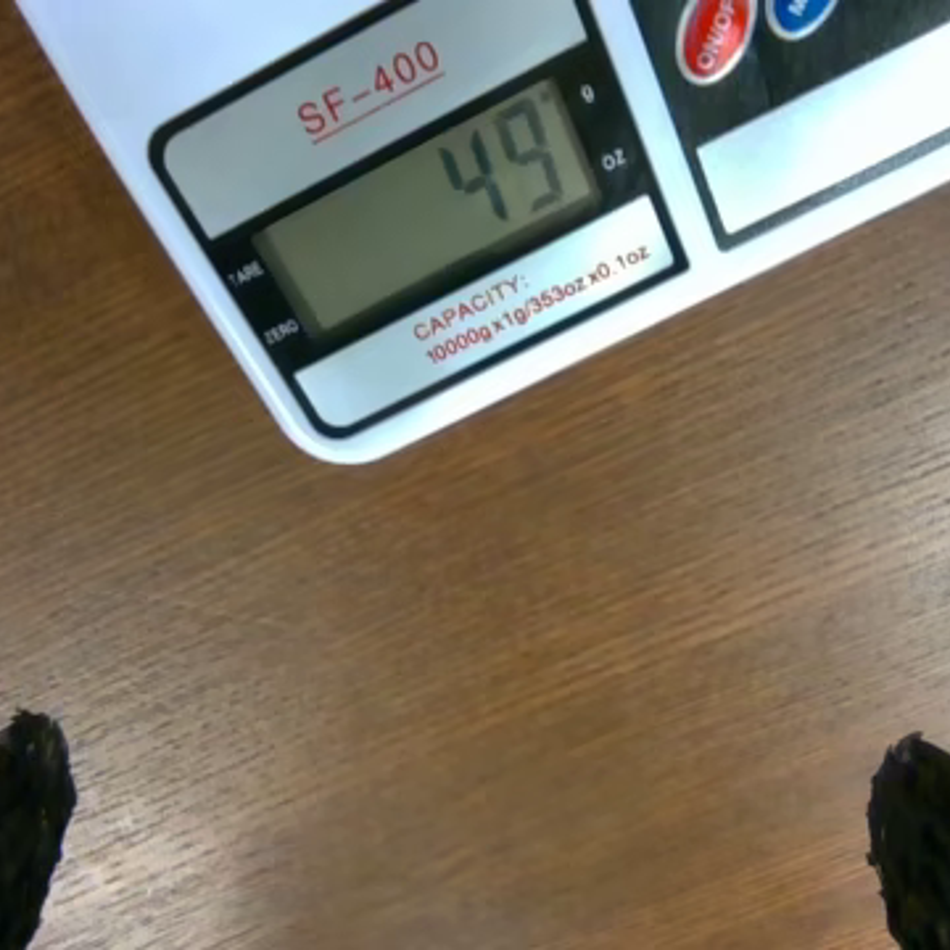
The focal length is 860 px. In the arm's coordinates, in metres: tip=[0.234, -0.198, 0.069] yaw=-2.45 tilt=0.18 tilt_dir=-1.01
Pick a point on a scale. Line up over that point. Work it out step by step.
Scale: pixel (452, 183)
Where the gripper would land: (477, 535)
Gap right in the picture ≈ -0.004 m
Gap up in the picture ≈ 0.066 m
Picture right, in the arm's axes = (cos(yaw), sin(yaw)) = (cos(-2.45), sin(-2.45)) = (-0.770, -0.638)
Picture up, in the arm's axes = (-sin(yaw), cos(yaw)) = (0.638, -0.770)
Move = gap right × picture right + gap up × picture up = -0.004 × (-0.770, -0.638) + 0.066 × (0.638, -0.770) = (0.045, -0.048) m
Goal = tip + move = (0.234, -0.198) + (0.045, -0.048) = (0.279, -0.246) m
Distance to move = √(0.045² + (-0.048)²) = 0.066 m
Lined up before moving (within 0.02 m)? 0.066 ≥ 0.02, so no
